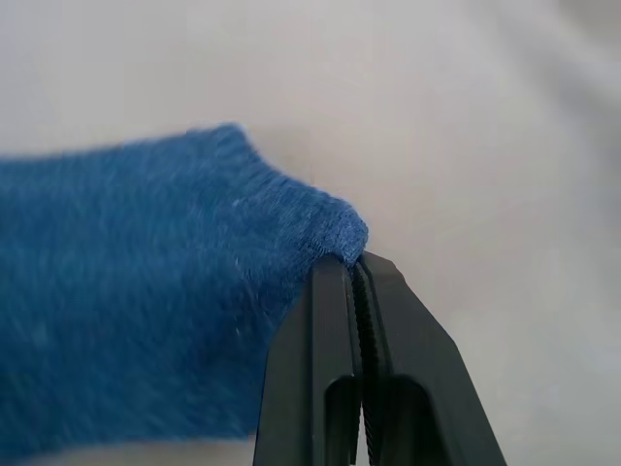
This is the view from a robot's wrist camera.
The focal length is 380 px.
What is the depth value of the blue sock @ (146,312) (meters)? Roughly 0.097 m.
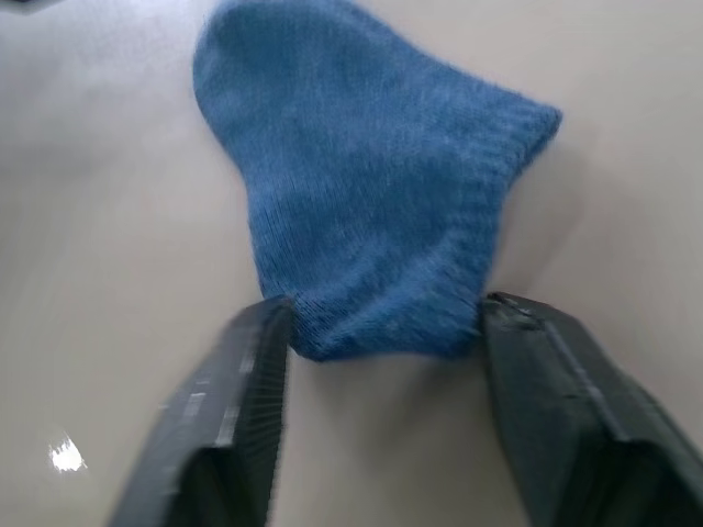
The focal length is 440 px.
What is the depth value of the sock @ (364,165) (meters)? Roughly 0.109 m.
